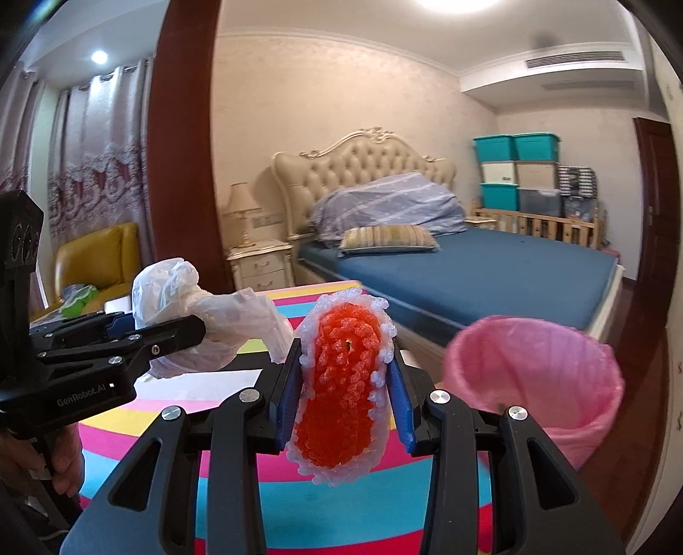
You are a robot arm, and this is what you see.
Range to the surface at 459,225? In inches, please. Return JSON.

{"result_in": 82.1}

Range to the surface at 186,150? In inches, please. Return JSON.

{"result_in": 29.4}

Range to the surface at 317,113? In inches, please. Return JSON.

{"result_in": 80.7}

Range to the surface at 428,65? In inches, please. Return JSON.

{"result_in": 94.9}

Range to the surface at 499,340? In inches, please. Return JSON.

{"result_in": 12.8}

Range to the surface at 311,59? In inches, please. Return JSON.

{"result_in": 73.6}

